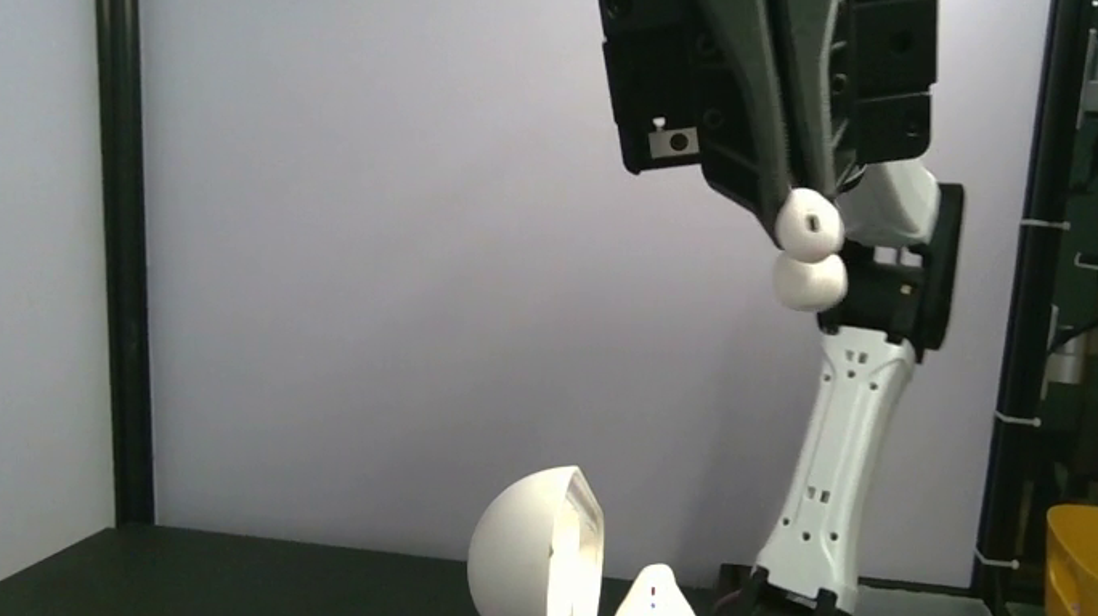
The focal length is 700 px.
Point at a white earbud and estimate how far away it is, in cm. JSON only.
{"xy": [811, 235], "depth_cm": 13.6}
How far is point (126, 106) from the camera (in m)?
0.775
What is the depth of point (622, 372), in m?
0.785
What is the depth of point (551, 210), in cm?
76.7
